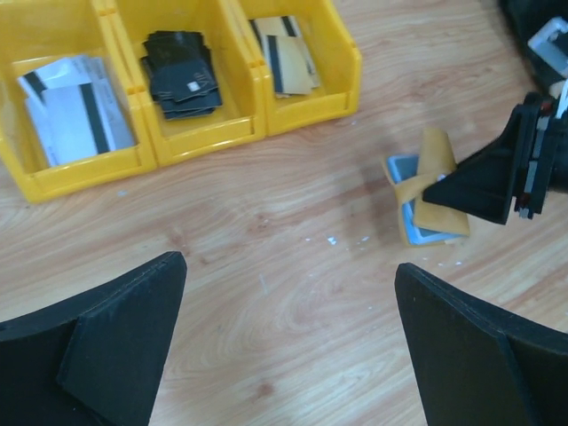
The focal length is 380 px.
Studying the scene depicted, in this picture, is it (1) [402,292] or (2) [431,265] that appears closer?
(1) [402,292]

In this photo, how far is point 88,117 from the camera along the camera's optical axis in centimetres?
38.7

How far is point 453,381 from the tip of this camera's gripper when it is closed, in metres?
0.072

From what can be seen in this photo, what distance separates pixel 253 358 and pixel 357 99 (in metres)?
0.310

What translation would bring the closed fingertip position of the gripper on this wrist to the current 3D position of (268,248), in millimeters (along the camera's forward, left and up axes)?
(266, 16, -19)

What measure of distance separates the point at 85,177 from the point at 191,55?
186mm

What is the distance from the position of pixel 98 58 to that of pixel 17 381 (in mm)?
436

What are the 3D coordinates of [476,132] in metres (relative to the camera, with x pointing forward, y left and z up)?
(0.535, -0.269, 0.112)

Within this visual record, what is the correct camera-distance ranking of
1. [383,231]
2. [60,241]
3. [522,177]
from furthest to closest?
[383,231], [60,241], [522,177]

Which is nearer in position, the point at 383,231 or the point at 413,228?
the point at 413,228

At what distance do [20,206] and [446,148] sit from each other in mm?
420

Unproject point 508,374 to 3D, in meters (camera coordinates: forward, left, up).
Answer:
(0.073, -0.044, -0.031)

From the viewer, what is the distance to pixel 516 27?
59.2cm

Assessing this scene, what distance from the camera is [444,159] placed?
0.376 metres

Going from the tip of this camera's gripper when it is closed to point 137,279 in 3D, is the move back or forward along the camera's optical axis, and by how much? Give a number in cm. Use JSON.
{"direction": "back", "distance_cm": 3.2}

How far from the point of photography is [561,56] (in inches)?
11.38

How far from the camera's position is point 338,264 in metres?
0.430

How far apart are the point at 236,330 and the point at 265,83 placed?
25.0 centimetres

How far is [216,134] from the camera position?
1.296ft

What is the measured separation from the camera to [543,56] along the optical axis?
0.296 meters

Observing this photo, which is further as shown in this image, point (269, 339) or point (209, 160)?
point (209, 160)

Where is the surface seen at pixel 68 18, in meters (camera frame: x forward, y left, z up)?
(0.380, 0.215, 0.194)

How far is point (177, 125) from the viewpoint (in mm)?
425

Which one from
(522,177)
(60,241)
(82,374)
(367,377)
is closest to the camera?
(82,374)

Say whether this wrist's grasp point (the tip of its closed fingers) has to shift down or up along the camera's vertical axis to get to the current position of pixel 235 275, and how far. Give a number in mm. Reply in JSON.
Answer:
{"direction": "down", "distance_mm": 45}

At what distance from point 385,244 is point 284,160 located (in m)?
0.155

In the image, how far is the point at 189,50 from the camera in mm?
441
